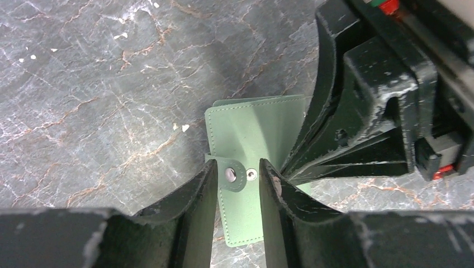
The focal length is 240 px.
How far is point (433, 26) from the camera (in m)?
0.07
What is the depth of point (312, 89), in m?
0.21
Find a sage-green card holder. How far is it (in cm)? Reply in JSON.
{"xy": [254, 125], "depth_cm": 17.2}
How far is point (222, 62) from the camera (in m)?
0.19
